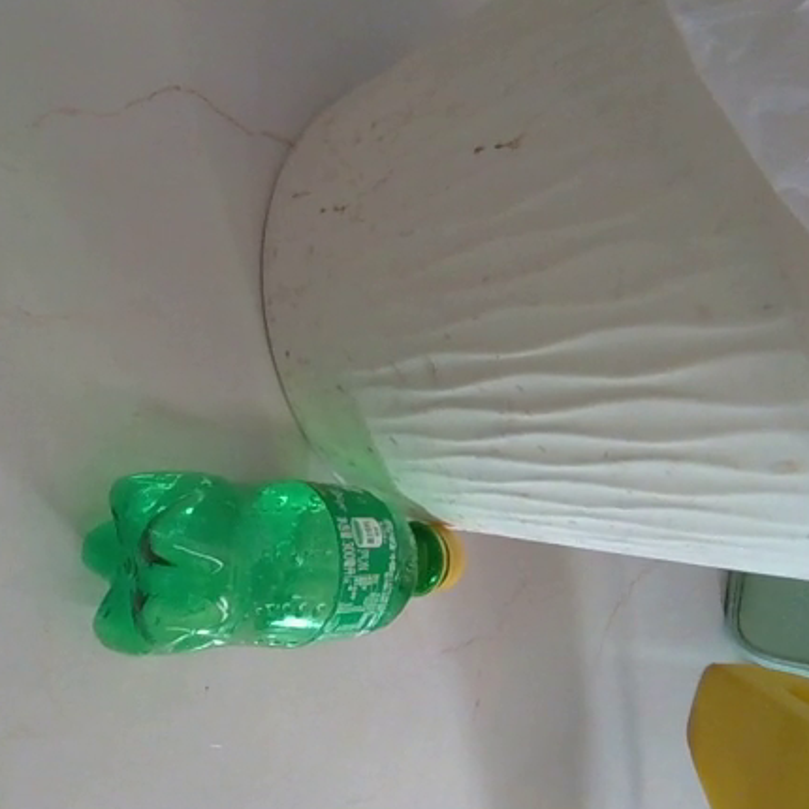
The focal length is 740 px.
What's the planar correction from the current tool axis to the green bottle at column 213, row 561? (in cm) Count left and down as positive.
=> [3.1, 6.1]
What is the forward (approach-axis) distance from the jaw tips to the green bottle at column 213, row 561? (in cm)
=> 11.5
